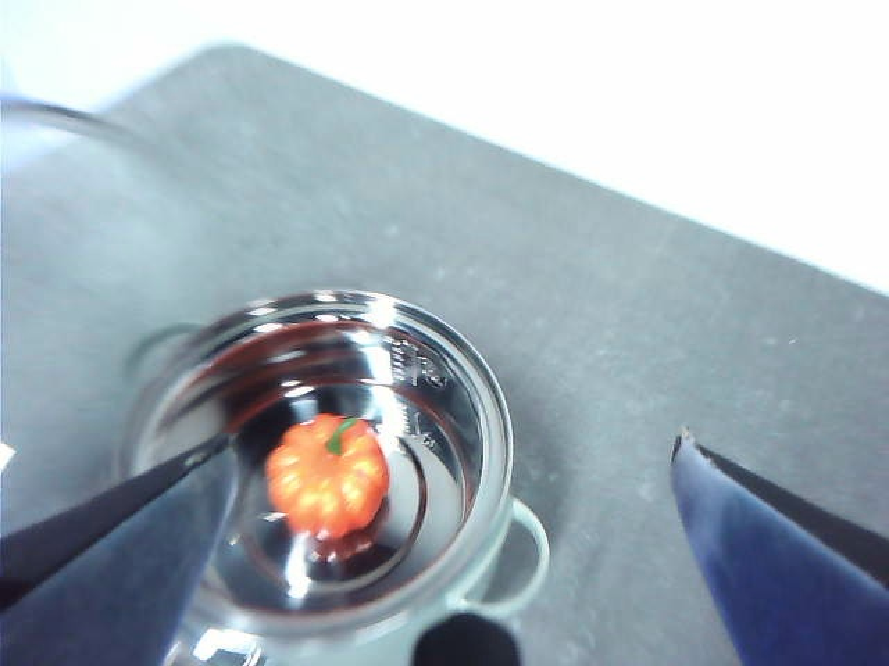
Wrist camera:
how should u move the fingers to reach the pumpkin (side, height, depth)
Report lengths in inches. -> Left 3.2 inches, down 6.2 inches, forward 8.8 inches
What about the pot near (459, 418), within 5.9 inches of the jaw tips? Return a boolean. -> False
